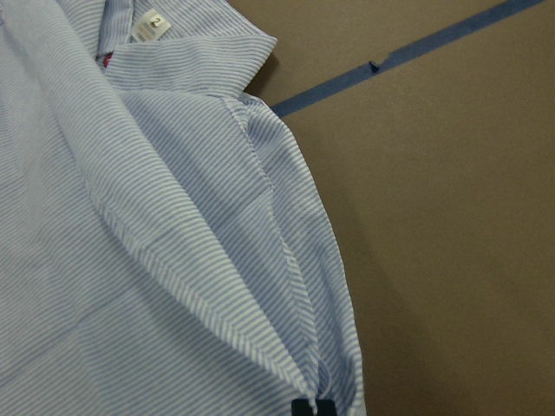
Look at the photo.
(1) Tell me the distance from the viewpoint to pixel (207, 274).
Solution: 16.7cm
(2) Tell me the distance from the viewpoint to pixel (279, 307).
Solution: 18.1cm
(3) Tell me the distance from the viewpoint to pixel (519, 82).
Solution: 20.1cm
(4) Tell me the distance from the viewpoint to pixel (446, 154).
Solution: 19.7cm
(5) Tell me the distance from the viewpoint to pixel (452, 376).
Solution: 16.7cm
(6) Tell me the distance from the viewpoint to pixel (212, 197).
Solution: 20.1cm
